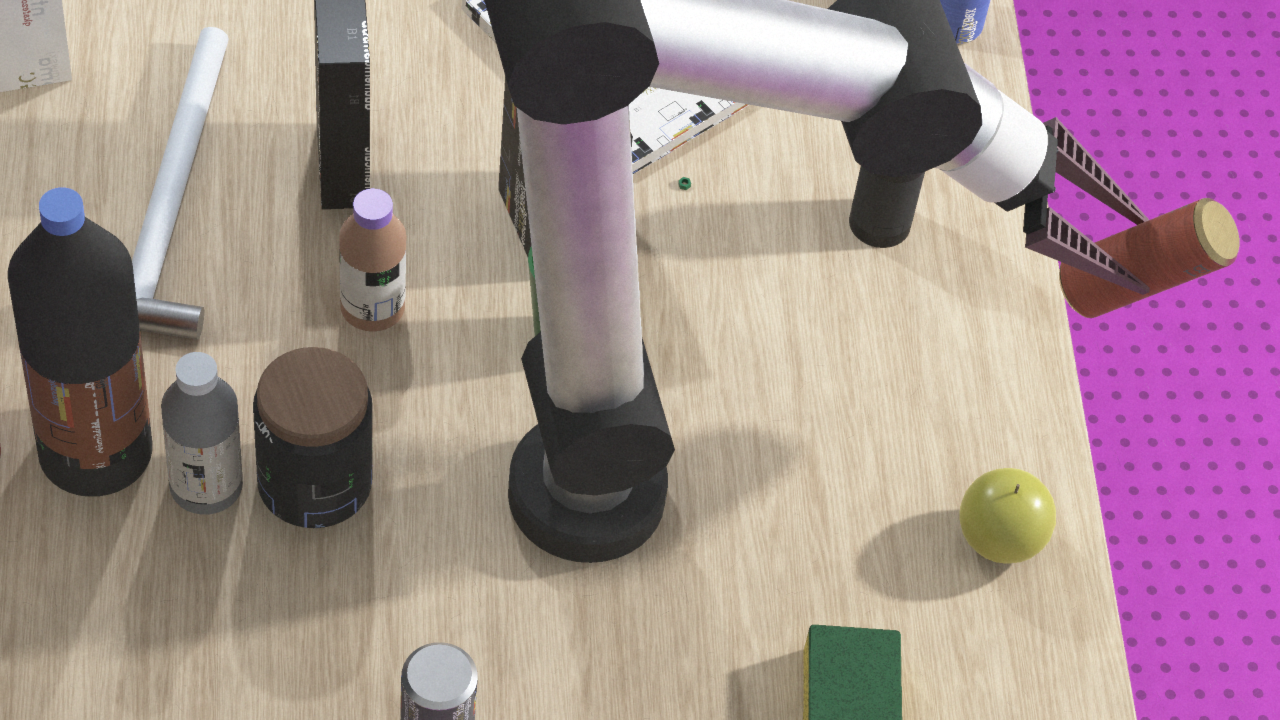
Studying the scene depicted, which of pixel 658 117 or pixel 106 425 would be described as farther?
pixel 658 117

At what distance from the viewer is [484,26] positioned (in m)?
2.525

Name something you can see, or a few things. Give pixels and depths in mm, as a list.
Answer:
- can [1157, 256]: 2142 mm

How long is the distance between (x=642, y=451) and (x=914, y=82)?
1.168ft

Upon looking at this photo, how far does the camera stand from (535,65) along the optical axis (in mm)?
1738

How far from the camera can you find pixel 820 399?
7.675ft

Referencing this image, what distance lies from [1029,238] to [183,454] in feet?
2.114

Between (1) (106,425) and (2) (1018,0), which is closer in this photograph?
(1) (106,425)

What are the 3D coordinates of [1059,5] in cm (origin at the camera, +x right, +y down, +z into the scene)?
(52.3, -44.2, 362.6)

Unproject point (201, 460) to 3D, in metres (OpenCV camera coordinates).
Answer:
(-0.327, 0.075, 2.171)

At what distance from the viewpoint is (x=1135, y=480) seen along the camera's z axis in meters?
3.232

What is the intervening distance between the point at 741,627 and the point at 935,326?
33.4 cm

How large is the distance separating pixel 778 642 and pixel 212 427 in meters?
0.456

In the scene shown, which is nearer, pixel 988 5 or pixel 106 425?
pixel 106 425

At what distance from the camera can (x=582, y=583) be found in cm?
222.6

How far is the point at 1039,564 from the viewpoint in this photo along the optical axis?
226.7cm

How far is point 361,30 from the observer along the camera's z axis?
2.278m

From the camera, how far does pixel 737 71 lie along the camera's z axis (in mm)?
1860
